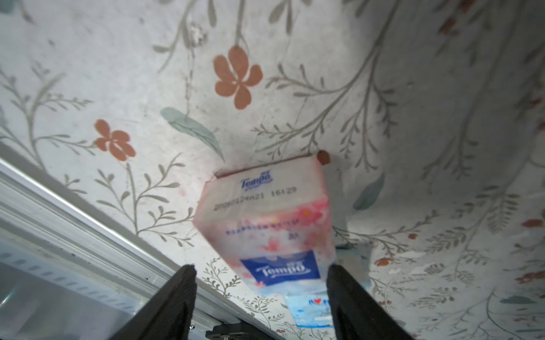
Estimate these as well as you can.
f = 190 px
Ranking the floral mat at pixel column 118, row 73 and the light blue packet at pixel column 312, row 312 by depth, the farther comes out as the light blue packet.
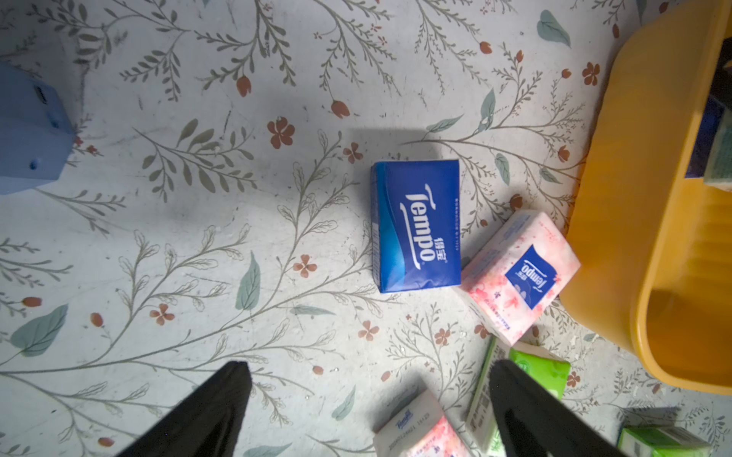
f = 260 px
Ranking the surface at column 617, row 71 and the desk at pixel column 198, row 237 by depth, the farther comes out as the surface at column 617, row 71.
